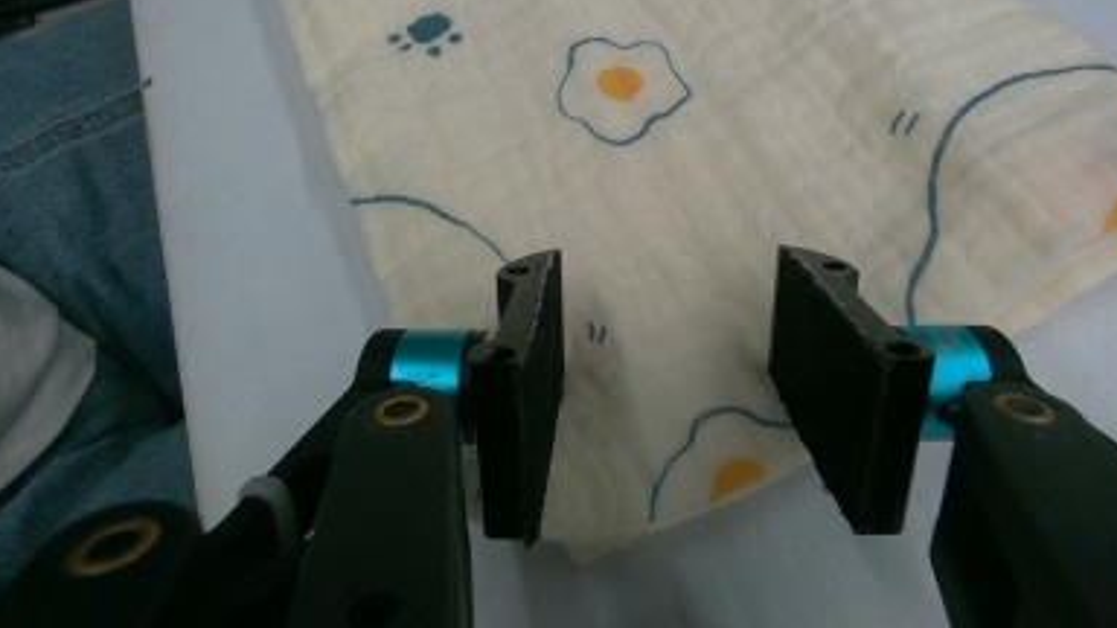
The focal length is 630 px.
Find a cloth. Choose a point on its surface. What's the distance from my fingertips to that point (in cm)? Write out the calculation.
Where the fingertips would meet: at (654, 315), depth ≈ 11.2 cm
Cloth: at (661, 100), depth ≈ 14.0 cm
Forward = object depth - fingertip depth = 14.0 - 11.2 = 2.8 cm
Right of the fingertips ≈ 0.4 cm
Down from the fingertips ≈ -4.6 cm
Distance = sqrt(forward^2 + right^2 + down^2) = sqrt(2.8^2 + 0.4^2 + (-4.6)^2) = 5.4 cm
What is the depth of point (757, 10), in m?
0.150
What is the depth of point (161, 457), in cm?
23.7
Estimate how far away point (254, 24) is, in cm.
16.7
